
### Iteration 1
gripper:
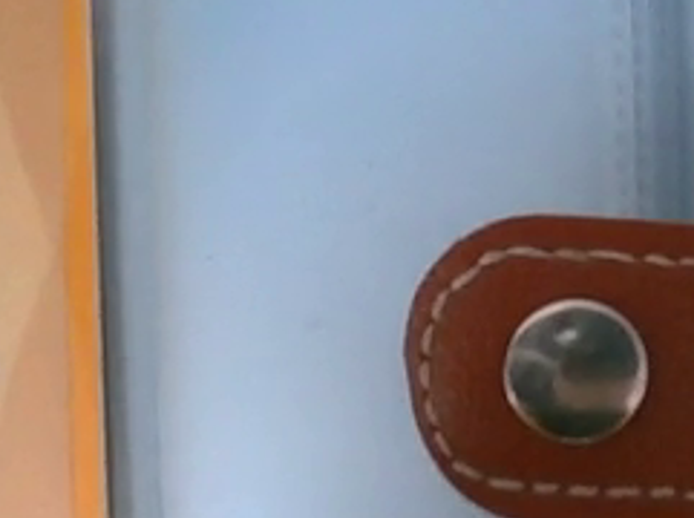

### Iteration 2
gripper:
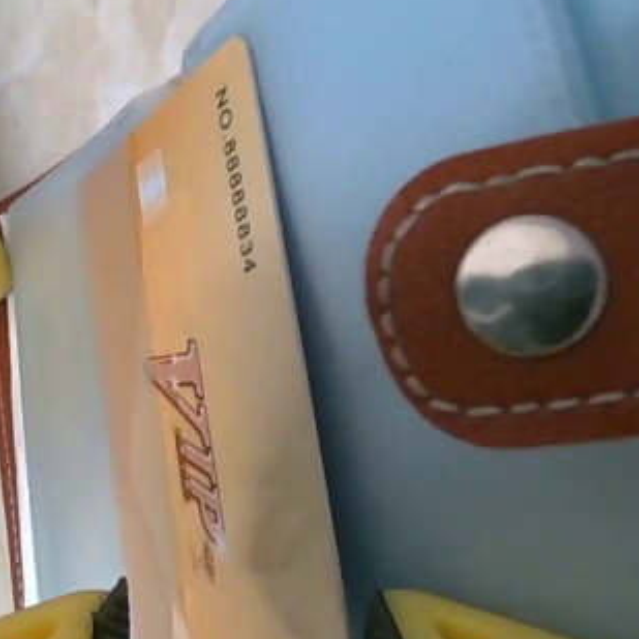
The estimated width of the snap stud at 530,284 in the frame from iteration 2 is 11 mm.
